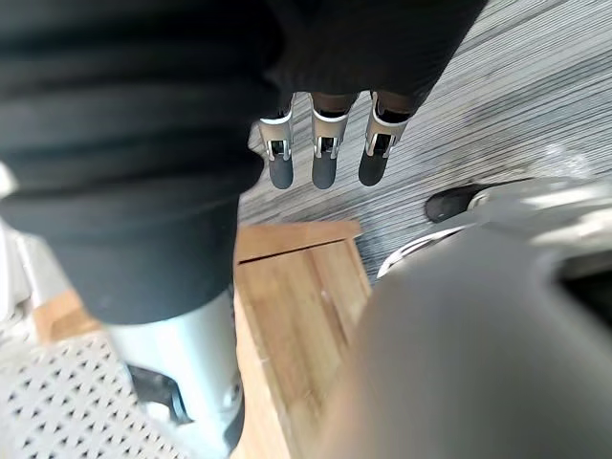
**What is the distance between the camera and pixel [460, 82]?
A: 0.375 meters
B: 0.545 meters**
B: 0.545 meters

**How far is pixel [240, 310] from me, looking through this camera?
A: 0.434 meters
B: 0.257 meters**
B: 0.257 meters

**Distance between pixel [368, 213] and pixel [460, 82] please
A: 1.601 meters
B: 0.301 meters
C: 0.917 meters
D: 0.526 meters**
B: 0.301 meters

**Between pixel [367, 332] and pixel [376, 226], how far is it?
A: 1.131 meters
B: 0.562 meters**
B: 0.562 meters

